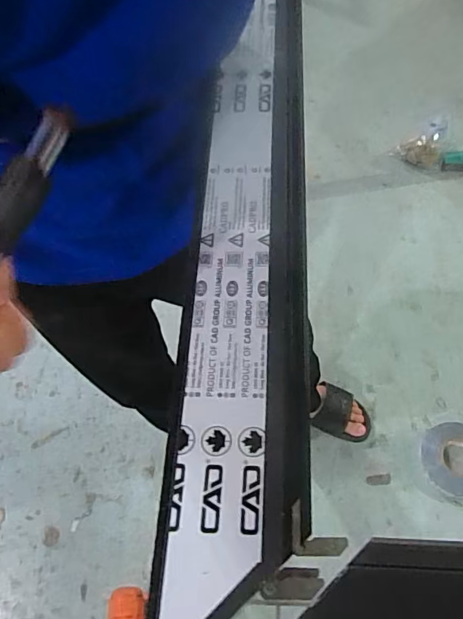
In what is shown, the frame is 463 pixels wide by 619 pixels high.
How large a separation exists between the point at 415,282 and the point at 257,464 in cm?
127.6

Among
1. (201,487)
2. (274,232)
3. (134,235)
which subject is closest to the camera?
(201,487)

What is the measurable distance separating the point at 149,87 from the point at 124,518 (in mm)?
1034

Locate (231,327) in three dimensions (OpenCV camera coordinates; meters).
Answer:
(0.000, 0.012, 0.320)

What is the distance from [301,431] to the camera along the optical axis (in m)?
0.310

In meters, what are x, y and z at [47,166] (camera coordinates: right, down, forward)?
(-0.101, -0.078, 0.275)

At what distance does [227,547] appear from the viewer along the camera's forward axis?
0.828 ft

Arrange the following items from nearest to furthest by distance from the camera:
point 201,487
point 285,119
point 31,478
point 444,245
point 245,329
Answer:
1. point 201,487
2. point 245,329
3. point 285,119
4. point 31,478
5. point 444,245

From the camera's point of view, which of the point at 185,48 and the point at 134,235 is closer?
the point at 185,48

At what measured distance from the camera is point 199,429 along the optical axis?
0.286m

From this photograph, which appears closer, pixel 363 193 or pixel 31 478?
pixel 31 478

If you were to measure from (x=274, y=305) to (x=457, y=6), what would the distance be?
2414 mm

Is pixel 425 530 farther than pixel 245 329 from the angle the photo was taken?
Yes

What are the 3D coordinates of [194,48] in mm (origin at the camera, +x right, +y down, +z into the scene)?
(-28, -195, 375)

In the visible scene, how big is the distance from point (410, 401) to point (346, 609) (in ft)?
3.496

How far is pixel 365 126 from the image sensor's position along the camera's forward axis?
174.6 cm

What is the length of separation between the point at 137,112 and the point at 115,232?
127mm

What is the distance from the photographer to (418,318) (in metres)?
1.348

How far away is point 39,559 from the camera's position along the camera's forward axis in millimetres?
1135

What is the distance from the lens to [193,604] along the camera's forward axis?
0.240 metres

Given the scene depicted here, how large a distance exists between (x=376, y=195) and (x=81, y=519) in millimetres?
1281

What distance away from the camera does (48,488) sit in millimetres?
1211

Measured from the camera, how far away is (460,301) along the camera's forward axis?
1.364 meters
